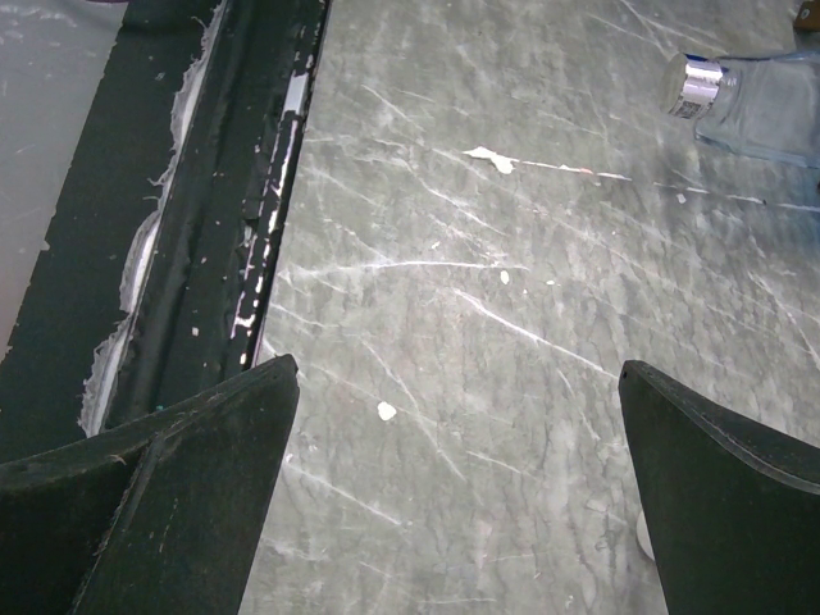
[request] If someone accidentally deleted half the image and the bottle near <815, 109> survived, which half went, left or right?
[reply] Left.
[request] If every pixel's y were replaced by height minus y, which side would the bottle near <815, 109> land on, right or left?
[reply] Right.
